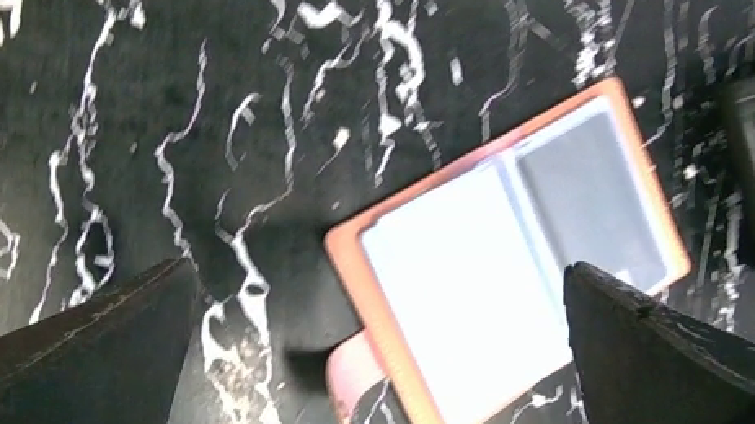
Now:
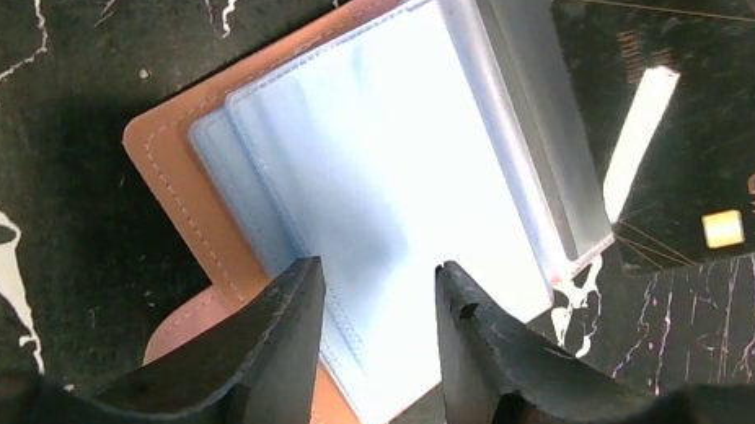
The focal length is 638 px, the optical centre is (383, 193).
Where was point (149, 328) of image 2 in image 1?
[327, 353]
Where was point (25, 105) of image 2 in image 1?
[278, 221]
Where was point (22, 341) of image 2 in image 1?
[262, 352]
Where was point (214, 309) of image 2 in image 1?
[367, 344]
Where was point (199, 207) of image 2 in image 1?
[360, 281]
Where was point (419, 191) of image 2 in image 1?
[486, 278]
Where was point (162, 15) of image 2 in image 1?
[346, 174]
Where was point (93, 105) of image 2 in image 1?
[310, 221]
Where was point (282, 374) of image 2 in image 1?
on the gripper
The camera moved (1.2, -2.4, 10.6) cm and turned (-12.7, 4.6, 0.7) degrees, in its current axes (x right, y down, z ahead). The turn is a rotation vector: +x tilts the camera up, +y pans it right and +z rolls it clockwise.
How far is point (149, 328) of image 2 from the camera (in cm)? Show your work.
Same point in image 1: (327, 353)
Lens distortion: small
Corrected for the turn = (327, 353) rotated by (12.7, -4.6, -0.7) degrees = (278, 210)
Disparity in x = 278 − 149 = 129 px
Pixels from centre = 278 − 383 = -105 px
Depth = (focal length × move right − pixels from centre × move ahead) ÷ disparity = (638 × 1.2 − (-105) × 10.6) ÷ 129 = (765.6 − (-1113)) ÷ 129 = 1878.6 ÷ 129 = 14.6 cm
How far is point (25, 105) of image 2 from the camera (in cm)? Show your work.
Same point in image 1: (278, 221)
Lens distortion: small
Corrected for the turn = (278, 221) rotated by (12.7, -4.6, -0.7) degrees = (222, 79)
Disparity in x = 222 − 25 = 197 px
Pixels from centre = 222 − 383 = -161 px
Depth = (focal length × move right − pixels from centre × move ahead) ÷ disparity = (638 × 1.2 − (-161) × 10.6) ÷ 197 = (765.6 − (-1706.6)) ÷ 197 = 2472.2 ÷ 197 = 12.5 cm
